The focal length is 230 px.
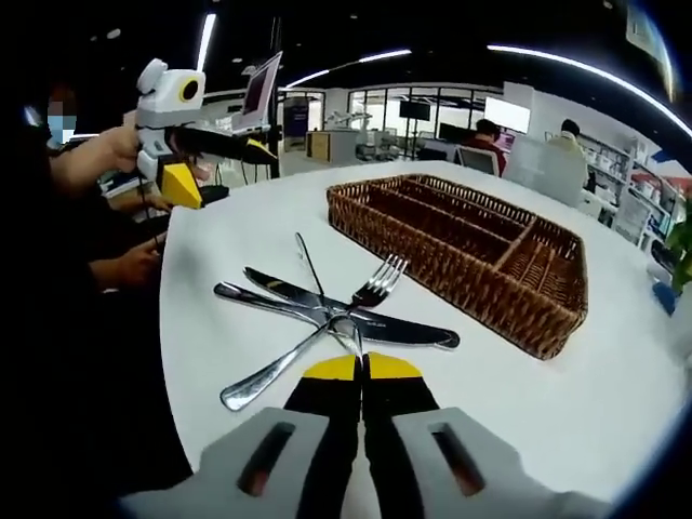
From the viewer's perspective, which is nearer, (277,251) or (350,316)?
(350,316)

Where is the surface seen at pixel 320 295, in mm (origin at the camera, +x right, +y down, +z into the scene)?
(-34, 40, 203)

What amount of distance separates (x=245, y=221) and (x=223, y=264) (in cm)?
12.8

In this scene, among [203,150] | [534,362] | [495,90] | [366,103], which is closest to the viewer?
[534,362]

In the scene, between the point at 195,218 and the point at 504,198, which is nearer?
the point at 195,218

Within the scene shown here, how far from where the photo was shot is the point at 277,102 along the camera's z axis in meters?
0.67

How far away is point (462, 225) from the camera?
10.15 inches

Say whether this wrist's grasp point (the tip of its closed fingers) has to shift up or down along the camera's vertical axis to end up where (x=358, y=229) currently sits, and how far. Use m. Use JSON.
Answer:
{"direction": "up", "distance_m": 0.082}

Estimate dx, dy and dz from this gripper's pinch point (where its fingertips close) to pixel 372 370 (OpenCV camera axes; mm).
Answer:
(-5, -4, -38)

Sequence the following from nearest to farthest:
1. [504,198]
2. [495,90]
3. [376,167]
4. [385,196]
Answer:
[385,196]
[504,198]
[376,167]
[495,90]

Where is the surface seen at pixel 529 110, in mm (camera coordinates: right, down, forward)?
(2176, -1785, 1860)

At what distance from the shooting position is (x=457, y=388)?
12.4 centimetres

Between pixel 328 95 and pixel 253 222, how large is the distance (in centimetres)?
655.7

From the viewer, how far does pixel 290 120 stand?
17.052 feet

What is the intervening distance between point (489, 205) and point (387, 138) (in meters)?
5.38

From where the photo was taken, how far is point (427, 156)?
3958 mm

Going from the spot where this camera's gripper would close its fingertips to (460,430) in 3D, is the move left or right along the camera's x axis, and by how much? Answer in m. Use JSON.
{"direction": "right", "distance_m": 0.018}

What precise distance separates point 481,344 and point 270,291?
0.20m

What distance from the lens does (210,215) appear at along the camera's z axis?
36.8 cm

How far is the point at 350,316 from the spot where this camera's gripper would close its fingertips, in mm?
57

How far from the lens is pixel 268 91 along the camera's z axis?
1.658 ft

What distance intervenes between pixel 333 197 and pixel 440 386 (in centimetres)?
26.1

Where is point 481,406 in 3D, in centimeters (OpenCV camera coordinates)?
(8.2, 10.3, 10.9)

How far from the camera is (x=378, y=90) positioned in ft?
16.47

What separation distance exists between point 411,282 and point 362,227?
92 millimetres

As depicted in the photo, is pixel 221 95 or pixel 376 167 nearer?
pixel 376 167

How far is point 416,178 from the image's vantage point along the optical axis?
0.45m
